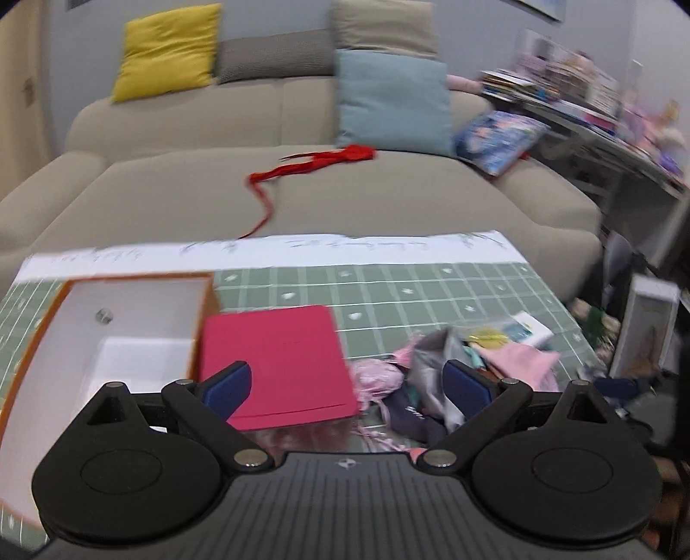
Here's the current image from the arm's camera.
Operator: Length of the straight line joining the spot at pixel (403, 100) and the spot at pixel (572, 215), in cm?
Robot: 67.7
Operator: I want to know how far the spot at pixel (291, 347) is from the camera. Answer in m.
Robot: 0.257
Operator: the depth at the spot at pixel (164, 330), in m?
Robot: 0.363
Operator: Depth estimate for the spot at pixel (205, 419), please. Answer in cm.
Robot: 7.1
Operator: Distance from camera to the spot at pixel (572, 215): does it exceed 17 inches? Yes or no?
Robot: Yes
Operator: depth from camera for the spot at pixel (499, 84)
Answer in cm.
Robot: 109.7
